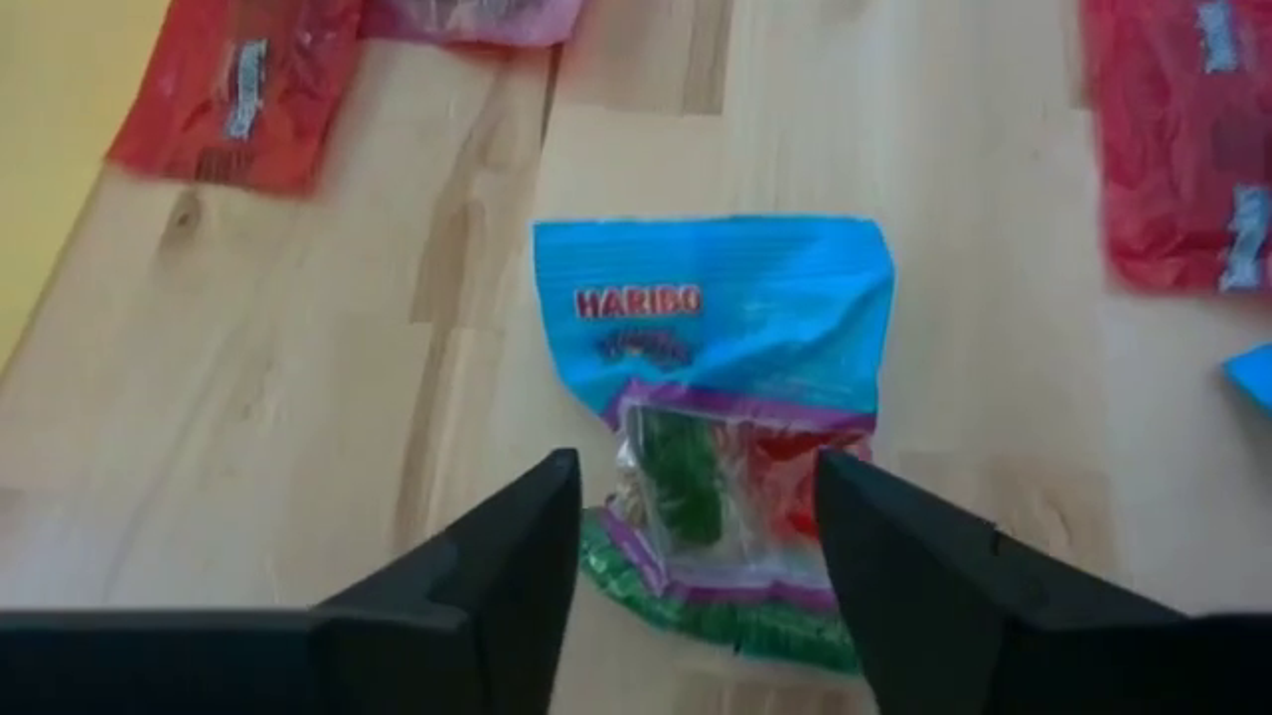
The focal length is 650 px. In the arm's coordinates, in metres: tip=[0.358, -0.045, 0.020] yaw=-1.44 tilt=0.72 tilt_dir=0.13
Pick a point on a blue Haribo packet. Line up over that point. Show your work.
Blue Haribo packet: at (716, 338)
Spot straight below the gripper: (701, 475)
Gap right in the picture ≈ 0.003 m
Gap up in the picture ≈ 0.023 m
Picture right, in the arm's axes = (cos(yaw), sin(yaw)) = (cos(-1.44), sin(-1.44)) = (0.130, -0.991)
Picture up, in the arm's axes = (-sin(yaw), cos(yaw)) = (0.991, 0.130)
Move = gap right × picture right + gap up × picture up = 0.003 × (0.130, -0.991) + 0.023 × (0.991, 0.130) = (0.023, 0.000) m
Target = tip + move = (0.358, -0.045) + (0.023, 0.000) = (0.381, -0.045) m
Length of the move = √(0.023² + 0.000²) = 0.023 m
Lined up before the move (within 0.02 m)? 0.023 ≥ 0.02, so no
